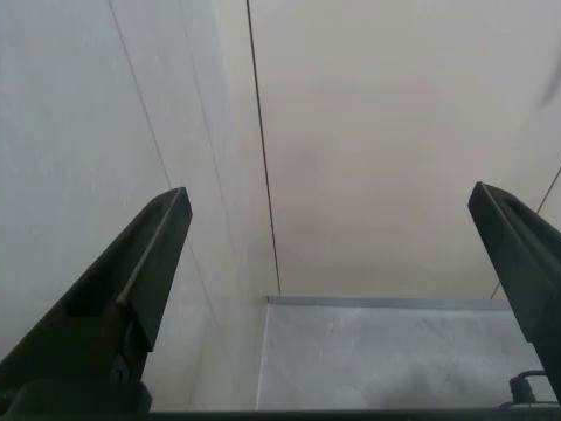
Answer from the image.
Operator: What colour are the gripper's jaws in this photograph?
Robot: The gripper's jaws are black.
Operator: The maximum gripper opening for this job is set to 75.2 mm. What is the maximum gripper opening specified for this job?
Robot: The maximum gripper opening is specified as 75.2 mm.
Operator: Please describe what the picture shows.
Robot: The picture shows the two dark jaws of an open gripper in front of pale, smooth panels divided by thin seams, with a grey surface below.
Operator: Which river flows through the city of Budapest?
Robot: The Danube flows through Budapest.
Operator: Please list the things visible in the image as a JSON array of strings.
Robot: ["two gripper jaws", "pale panels with dark seams", "grey surface", "small dark curved object"]
Operator: how far is point 290,351 from point 423,373 in real life
Robot: 26.3 centimeters.
Operator: Work out how far the floor seen at 399,351 is from the camera's viewpoint.
Robot: 74.8 centimeters.
